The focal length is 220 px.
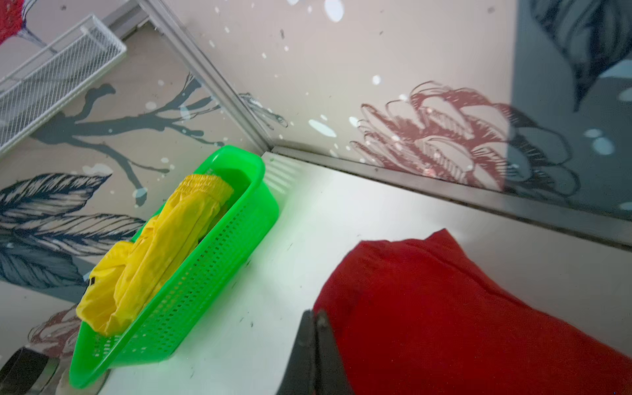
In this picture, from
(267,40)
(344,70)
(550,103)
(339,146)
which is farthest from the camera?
(339,146)

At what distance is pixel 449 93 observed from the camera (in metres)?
0.221

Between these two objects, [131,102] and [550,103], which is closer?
[550,103]

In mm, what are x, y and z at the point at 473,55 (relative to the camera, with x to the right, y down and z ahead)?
(133, -109, 186)

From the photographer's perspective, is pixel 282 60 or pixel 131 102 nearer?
pixel 282 60

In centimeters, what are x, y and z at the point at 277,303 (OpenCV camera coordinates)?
(-5.2, 14.1, 30.5)

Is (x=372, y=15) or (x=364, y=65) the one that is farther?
(x=364, y=65)

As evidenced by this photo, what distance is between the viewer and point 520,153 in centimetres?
21.5

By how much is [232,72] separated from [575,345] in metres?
0.594

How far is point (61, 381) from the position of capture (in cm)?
36.7

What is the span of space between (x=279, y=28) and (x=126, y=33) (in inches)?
13.31

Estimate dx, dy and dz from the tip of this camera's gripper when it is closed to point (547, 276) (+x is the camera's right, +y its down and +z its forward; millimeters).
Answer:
(191, 13, 86)

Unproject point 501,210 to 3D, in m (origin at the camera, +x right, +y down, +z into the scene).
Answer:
(0.203, 0.017, 0.241)

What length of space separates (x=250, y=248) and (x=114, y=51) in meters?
0.418

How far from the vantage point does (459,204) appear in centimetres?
25.1

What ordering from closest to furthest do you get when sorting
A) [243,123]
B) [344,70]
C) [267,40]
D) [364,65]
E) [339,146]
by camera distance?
[364,65] < [344,70] < [267,40] < [339,146] < [243,123]

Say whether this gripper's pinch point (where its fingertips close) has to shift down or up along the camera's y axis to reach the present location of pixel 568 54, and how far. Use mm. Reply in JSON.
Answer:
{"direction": "up", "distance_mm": 139}

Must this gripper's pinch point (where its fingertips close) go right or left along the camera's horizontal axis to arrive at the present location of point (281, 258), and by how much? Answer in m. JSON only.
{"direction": "left", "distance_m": 0.051}

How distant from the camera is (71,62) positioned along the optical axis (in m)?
0.377

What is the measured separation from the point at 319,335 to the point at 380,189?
0.882 feet

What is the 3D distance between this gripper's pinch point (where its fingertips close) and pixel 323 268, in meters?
0.208

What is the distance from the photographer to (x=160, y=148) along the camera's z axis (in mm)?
515

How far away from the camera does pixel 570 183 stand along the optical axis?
20.4 centimetres

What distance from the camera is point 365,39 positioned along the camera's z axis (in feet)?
0.773

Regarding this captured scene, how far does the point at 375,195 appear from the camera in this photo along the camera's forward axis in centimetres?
32.3

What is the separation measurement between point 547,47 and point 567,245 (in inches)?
5.82

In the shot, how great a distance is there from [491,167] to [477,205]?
43 mm
